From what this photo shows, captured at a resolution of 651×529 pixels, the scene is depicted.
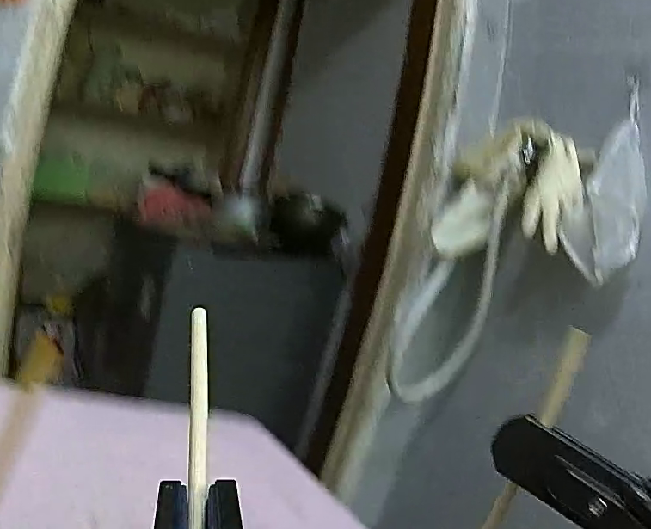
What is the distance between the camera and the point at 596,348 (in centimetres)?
76.4

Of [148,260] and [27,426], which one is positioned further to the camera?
[148,260]

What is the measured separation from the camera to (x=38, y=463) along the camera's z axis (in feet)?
1.107

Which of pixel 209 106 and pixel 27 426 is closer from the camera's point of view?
pixel 27 426

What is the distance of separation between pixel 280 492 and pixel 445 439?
641 millimetres

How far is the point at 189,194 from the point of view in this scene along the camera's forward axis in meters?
1.860

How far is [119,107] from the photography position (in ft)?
6.113

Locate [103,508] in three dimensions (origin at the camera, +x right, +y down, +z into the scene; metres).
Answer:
(-0.152, 0.171, 0.319)

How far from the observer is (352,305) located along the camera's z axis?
43.48 inches

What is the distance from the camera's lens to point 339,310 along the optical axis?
1425mm

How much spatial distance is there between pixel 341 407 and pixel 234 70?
1.555m

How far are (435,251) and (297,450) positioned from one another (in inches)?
30.21

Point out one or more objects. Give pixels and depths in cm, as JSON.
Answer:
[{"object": "table", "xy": [102, 461], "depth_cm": 37.7}]

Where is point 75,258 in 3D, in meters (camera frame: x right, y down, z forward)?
(-0.946, -0.044, 1.863)

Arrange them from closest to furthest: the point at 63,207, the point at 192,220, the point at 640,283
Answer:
the point at 640,283 → the point at 192,220 → the point at 63,207

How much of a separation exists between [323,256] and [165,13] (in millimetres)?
1279

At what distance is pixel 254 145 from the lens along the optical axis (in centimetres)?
203.2

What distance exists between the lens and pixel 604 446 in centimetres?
70.5
